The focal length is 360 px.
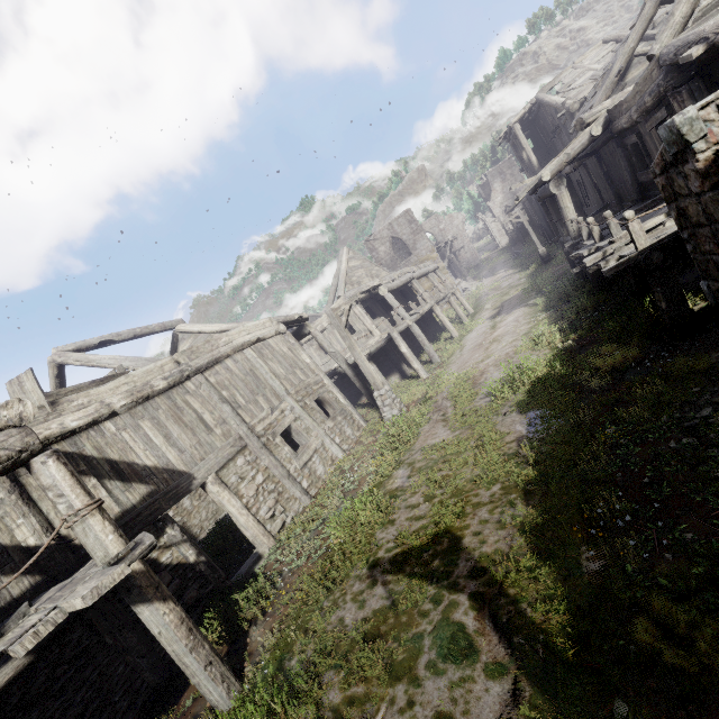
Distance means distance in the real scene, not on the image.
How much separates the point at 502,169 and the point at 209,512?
5934cm

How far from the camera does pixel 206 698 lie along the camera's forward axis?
16.8 feet

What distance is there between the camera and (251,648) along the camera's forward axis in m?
6.03

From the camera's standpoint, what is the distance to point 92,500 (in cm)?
521

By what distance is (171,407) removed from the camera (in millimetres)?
9398

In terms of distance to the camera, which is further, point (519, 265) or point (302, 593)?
point (519, 265)

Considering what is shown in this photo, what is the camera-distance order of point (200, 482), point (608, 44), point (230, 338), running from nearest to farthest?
1. point (200, 482)
2. point (230, 338)
3. point (608, 44)

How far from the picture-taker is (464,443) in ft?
25.8

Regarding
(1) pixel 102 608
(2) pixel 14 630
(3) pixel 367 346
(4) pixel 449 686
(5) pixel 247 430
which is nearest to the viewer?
(4) pixel 449 686

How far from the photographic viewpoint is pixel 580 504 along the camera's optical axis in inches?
181

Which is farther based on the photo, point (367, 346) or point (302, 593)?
point (367, 346)

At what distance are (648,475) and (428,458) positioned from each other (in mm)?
4342

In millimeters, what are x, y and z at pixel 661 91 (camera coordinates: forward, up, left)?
(8172, 6091, -6857)

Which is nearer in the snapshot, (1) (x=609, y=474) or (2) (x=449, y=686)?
(2) (x=449, y=686)

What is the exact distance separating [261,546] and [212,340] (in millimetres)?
6297

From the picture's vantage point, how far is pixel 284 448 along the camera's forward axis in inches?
442

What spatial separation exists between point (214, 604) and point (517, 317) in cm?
1554

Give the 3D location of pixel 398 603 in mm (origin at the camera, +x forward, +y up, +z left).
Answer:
(4828, -3282, -521)

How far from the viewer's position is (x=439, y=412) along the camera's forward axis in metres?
10.7

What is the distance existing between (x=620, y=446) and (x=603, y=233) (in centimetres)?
853

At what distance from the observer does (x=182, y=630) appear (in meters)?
5.17

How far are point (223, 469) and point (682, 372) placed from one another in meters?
9.90

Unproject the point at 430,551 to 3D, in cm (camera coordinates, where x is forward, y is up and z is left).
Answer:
(540, -288, -107)
